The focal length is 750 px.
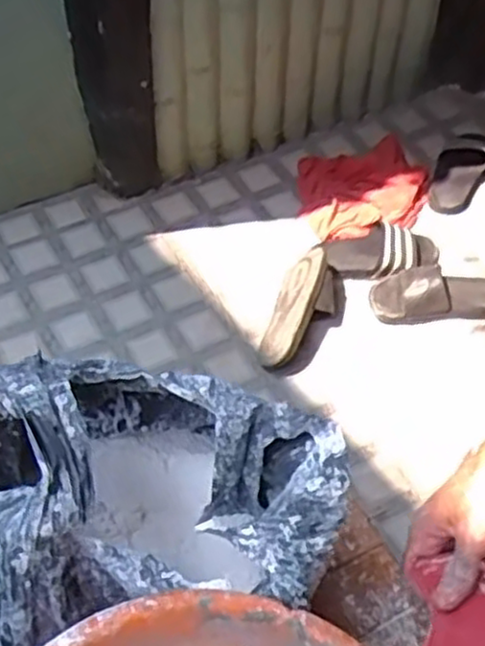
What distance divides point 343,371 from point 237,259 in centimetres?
32.0

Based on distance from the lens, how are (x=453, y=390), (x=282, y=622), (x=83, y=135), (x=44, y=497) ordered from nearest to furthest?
(x=44, y=497) → (x=282, y=622) → (x=453, y=390) → (x=83, y=135)

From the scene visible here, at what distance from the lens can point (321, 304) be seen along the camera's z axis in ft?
4.380

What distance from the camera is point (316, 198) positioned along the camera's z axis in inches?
62.11

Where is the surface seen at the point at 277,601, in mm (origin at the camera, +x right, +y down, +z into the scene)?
(20, 162, 424)

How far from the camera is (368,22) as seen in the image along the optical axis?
60.64 inches

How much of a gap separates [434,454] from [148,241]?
68.4 centimetres

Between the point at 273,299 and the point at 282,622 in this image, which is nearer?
the point at 282,622

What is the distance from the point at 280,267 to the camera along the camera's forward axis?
1.449 m

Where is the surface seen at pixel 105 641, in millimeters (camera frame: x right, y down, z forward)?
(-78, 182, 413)

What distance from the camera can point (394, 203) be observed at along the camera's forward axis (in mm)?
1541

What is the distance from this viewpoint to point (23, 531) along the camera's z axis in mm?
386

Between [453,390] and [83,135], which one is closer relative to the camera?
[453,390]

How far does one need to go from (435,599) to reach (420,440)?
0.759 metres

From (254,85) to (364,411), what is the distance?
68.2 centimetres

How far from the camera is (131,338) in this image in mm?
1334

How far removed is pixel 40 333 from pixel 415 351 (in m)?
0.675

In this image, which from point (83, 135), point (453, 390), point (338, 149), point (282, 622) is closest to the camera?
point (282, 622)

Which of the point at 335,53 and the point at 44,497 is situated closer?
the point at 44,497

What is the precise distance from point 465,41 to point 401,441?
97.2 centimetres

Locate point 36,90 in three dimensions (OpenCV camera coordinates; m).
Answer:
(-0.371, -0.418, 1.375)

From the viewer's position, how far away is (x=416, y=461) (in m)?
1.224

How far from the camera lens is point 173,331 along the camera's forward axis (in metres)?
1.349
